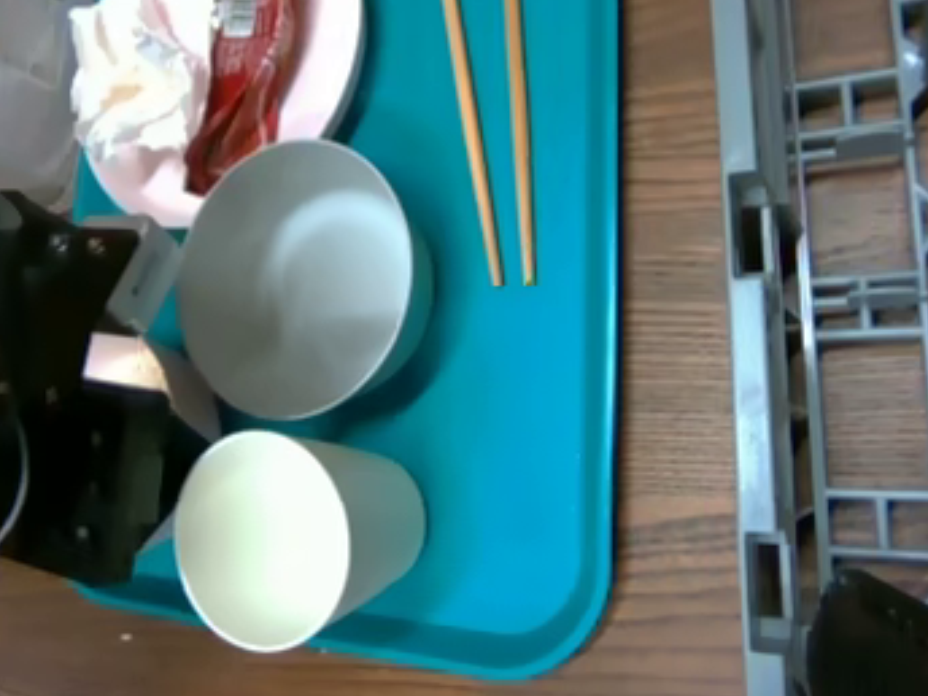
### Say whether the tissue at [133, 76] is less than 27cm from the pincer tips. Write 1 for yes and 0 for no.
0

